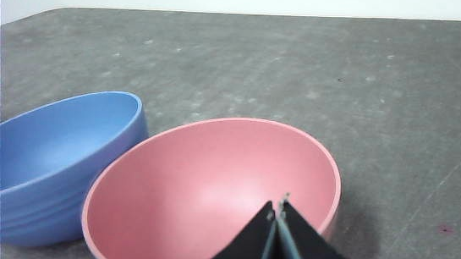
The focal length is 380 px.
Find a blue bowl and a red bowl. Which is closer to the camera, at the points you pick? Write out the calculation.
Blue bowl: at (57, 146), depth ≈ 34.3 cm
Red bowl: at (173, 201), depth ≈ 28.2 cm
Comparison: 28.2 < 34.3
Answer: red bowl
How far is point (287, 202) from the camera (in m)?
0.13
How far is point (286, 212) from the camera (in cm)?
11.9
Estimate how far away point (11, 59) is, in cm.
64.8
